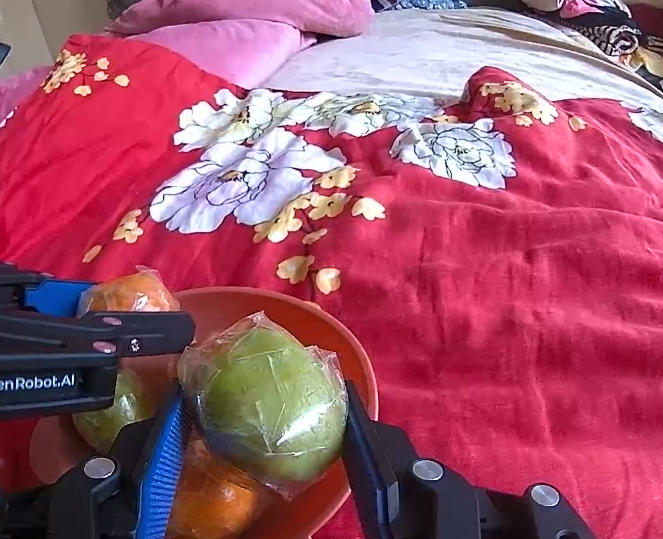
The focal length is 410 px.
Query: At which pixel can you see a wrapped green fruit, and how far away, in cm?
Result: <268, 405>, 9 cm
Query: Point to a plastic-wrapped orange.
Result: <131, 296>
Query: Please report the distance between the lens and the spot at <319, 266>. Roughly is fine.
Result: 22 cm
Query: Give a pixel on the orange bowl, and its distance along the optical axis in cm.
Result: <328, 331>, 17 cm
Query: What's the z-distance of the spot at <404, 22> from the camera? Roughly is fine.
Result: 107 cm
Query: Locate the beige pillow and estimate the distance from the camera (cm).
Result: I'd need a view that shows the beige pillow, and this one doesn't.
